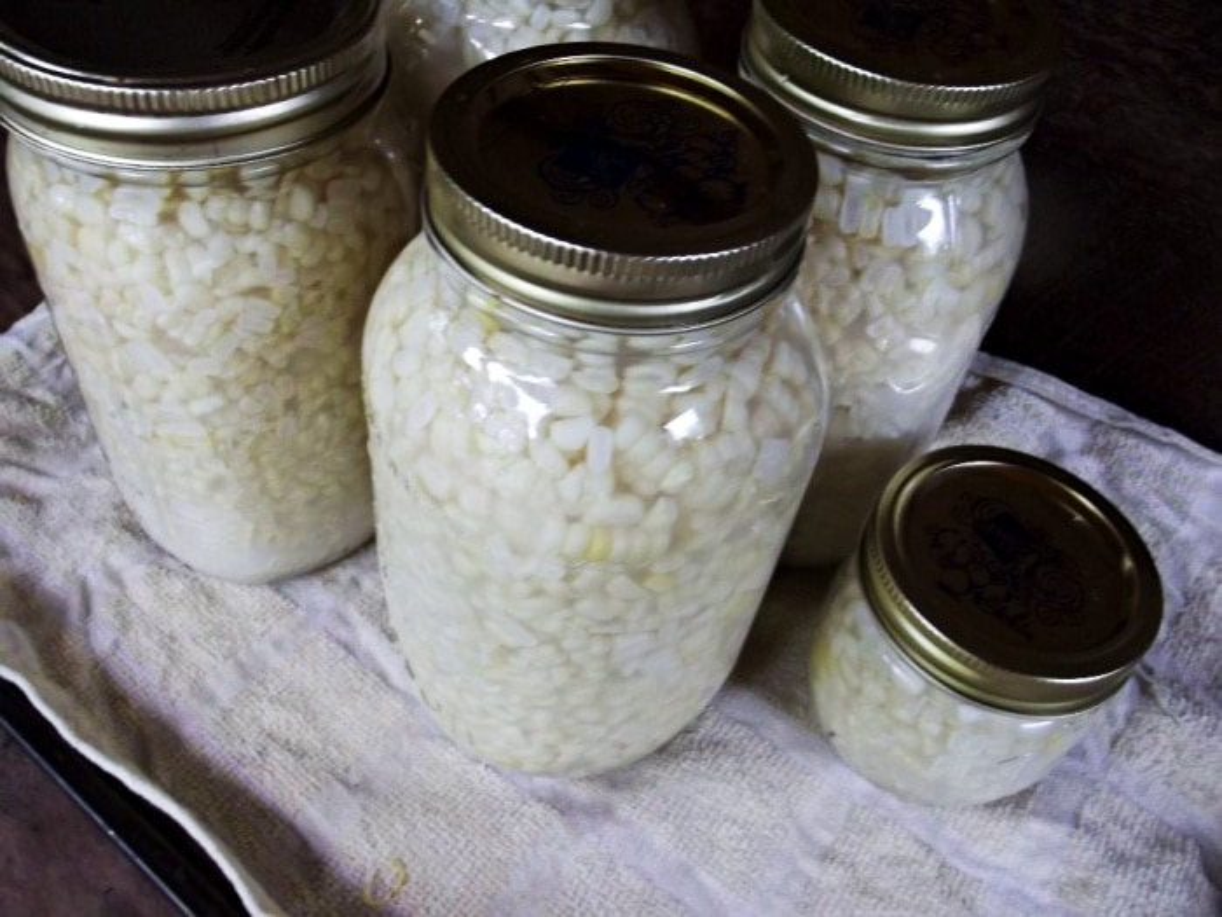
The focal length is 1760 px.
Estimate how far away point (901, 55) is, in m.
0.400
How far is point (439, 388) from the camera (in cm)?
36.4
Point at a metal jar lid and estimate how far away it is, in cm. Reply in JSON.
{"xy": [617, 184], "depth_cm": 34.6}
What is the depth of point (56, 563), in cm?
47.8
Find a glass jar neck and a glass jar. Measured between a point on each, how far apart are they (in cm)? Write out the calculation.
Glass jar neck: pixel (597, 330), depth: about 33.8 cm
Glass jar: pixel (590, 402), depth: about 35.1 cm
Difference in the image plane: about 1.3 cm
Depth difference = 35.1 - 33.8 = 1.3 cm
Distance = sqrt(difference in the image plane^2 + depth difference^2) = sqrt(1.3^2 + 1.3^2) = 1.8 cm
